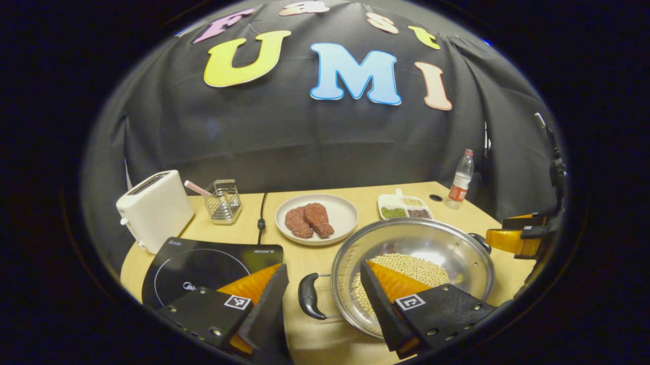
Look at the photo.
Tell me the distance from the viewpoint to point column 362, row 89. Approx. 526 millimeters
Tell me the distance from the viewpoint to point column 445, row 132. Approx. 648 millimeters
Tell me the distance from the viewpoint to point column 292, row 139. Approx. 569 millimeters
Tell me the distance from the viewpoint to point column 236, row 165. Approx. 559 millimeters
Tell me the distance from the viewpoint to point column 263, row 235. Approx. 380 millimeters
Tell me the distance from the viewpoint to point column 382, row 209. Approx. 450 millimeters
